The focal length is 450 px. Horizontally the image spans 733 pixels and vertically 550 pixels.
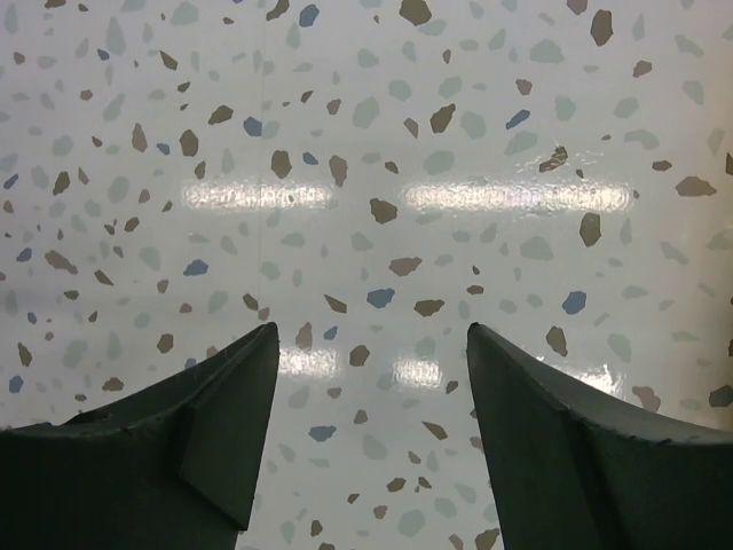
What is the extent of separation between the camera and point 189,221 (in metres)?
0.320

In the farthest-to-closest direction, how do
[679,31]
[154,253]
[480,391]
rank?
[154,253] → [679,31] → [480,391]

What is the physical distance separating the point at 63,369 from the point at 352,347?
232 mm

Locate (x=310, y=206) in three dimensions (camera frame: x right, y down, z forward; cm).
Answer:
(-4.3, -5.1, 30.3)

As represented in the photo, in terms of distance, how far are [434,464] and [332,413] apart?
0.076 metres

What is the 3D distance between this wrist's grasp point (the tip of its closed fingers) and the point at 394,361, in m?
0.154

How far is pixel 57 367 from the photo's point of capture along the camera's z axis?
0.347m

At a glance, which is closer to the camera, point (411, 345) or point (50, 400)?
point (411, 345)

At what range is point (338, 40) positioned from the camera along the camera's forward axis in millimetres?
293

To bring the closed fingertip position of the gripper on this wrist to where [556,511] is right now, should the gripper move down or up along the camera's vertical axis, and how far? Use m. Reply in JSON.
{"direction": "down", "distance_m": 0.023}

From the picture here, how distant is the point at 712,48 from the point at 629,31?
0.046 m

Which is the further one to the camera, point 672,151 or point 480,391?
point 672,151

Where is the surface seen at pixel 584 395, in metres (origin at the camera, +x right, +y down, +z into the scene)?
(0.043, 0.023, 0.091)

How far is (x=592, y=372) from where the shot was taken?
0.276 metres

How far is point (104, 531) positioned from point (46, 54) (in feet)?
1.316

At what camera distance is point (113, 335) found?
33.6cm

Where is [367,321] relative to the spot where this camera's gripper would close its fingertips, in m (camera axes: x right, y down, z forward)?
(-0.004, 0.008, 0.151)

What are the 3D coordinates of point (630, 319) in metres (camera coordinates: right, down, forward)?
(0.154, 0.022, 0.270)

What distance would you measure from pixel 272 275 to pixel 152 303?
96 millimetres

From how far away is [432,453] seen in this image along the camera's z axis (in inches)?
11.69

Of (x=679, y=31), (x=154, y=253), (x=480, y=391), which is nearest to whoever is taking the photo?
(x=480, y=391)

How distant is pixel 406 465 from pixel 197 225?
8.67 inches

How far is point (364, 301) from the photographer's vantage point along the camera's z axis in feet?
0.984

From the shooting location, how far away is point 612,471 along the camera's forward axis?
0.060 meters

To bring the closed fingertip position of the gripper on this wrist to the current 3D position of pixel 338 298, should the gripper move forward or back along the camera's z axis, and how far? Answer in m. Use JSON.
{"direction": "forward", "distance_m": 0.154}

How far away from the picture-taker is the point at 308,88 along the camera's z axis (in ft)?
0.981

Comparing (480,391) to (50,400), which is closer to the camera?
(480,391)
